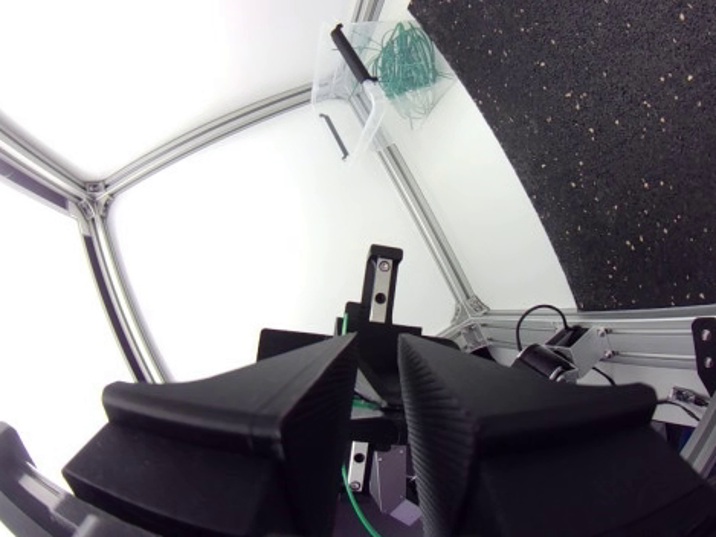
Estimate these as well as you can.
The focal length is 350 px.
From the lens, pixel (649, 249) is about 30.2 cm away.
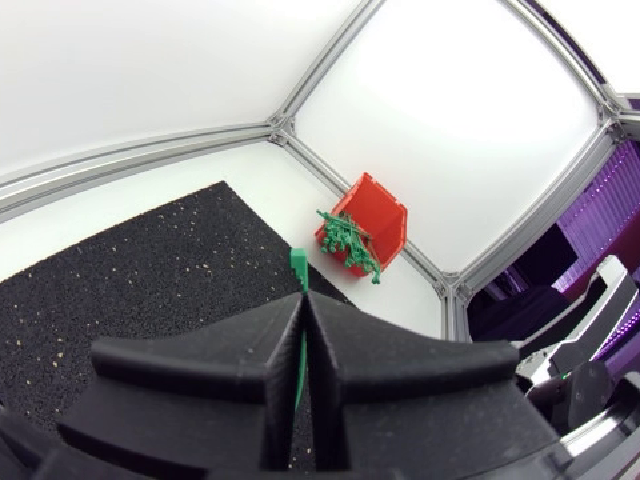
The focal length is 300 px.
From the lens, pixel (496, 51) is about 57.2 cm away.
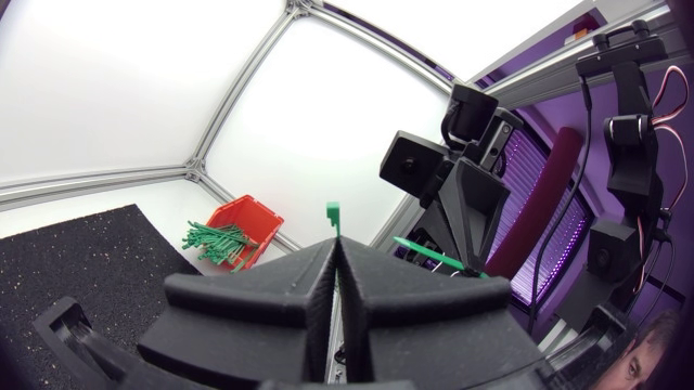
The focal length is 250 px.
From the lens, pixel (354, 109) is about 78.0 cm away.
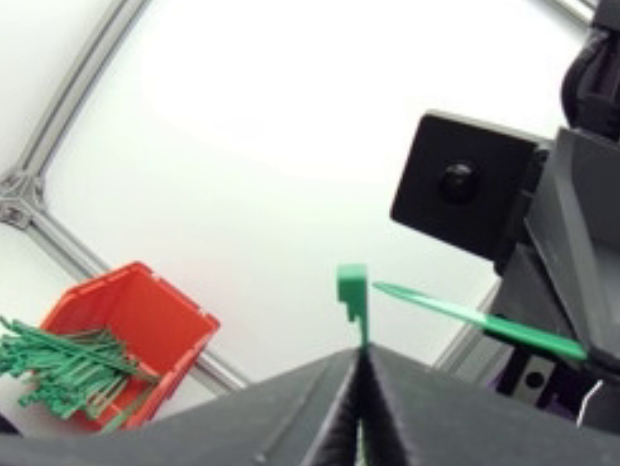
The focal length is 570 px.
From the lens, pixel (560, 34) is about 73.3 cm away.
